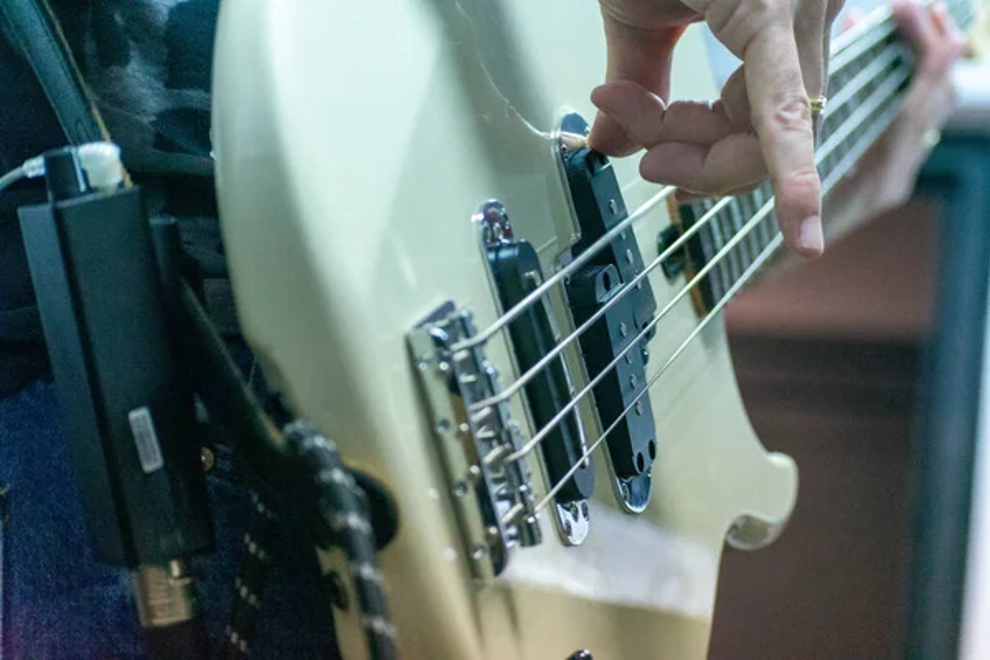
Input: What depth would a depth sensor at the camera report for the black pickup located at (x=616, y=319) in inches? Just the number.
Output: 18.3
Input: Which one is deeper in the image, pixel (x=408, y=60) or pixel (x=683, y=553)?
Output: pixel (x=683, y=553)
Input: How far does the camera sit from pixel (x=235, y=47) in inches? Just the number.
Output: 14.4
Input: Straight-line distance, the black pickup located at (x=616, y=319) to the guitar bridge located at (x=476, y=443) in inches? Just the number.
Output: 3.8
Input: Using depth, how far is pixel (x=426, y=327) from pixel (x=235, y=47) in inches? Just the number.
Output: 3.6
